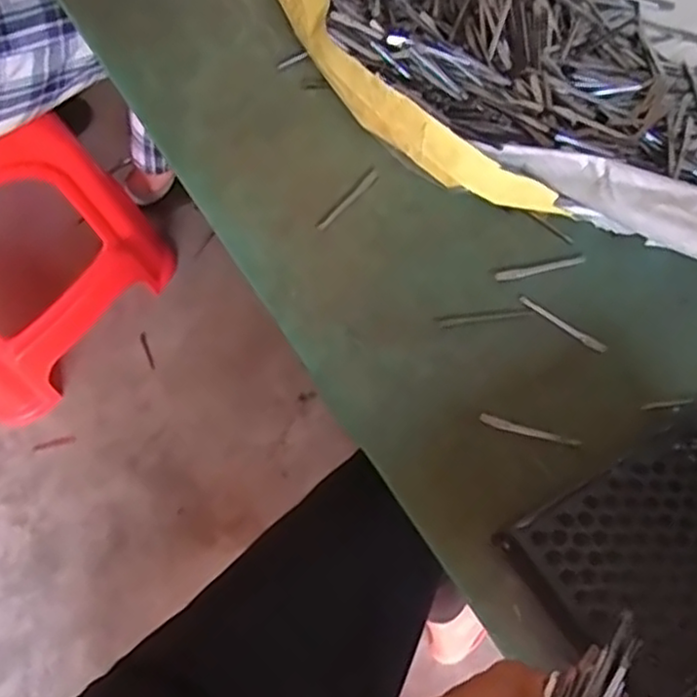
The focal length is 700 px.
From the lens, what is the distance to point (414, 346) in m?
0.490

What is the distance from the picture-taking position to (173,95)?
0.589 meters

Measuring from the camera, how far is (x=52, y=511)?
42.00 inches

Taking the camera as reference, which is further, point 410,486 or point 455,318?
point 455,318

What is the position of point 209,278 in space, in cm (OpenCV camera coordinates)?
(-23.7, -11.9, 119.5)

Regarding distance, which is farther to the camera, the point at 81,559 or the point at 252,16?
the point at 81,559

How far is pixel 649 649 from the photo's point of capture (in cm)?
34.6

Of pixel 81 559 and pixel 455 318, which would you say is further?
pixel 81 559

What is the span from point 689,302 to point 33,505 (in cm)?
96.4

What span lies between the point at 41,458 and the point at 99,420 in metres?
0.104

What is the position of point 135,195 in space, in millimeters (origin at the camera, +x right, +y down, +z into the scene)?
(-358, -257, 1179)

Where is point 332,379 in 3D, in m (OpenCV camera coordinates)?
(-0.011, 0.021, 0.480)

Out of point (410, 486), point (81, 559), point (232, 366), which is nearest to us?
point (410, 486)

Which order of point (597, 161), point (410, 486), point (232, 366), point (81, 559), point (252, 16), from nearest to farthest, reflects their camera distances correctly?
point (410, 486)
point (597, 161)
point (252, 16)
point (81, 559)
point (232, 366)

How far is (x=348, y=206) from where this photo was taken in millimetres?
546

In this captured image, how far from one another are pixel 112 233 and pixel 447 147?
689 mm

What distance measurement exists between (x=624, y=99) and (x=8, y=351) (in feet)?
2.819

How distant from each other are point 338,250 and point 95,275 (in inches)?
24.98

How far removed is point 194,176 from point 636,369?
0.360 metres

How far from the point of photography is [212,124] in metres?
0.580

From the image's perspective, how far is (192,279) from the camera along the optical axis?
47.21 inches

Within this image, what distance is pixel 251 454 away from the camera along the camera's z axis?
42.36 inches

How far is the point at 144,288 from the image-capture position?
116.2 cm
